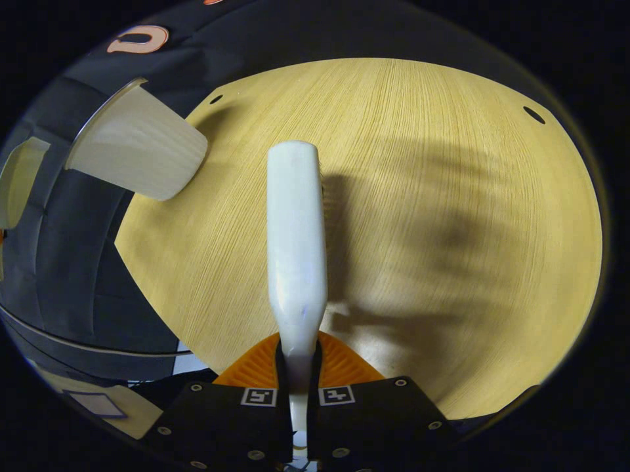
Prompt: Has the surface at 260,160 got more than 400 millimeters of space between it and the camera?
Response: No

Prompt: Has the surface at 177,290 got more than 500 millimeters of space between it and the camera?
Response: No

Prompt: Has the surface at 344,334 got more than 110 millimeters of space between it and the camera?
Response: Yes

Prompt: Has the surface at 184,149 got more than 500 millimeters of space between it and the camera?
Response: No

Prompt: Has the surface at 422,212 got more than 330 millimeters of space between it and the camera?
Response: No

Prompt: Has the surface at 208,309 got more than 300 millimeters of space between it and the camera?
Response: No

